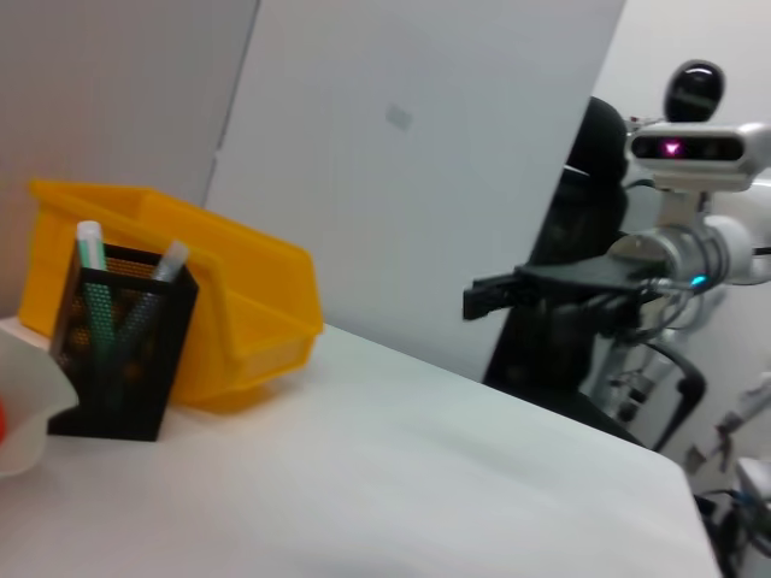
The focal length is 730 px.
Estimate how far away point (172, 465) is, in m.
0.464
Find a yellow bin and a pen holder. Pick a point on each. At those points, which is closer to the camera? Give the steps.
Yellow bin: pixel (255, 325), depth ~ 64.3 cm
Pen holder: pixel (122, 319), depth ~ 44.9 cm
Compare the depths: 44.9 < 64.3
Answer: pen holder
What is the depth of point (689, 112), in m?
2.184
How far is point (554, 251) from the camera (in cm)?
201.7
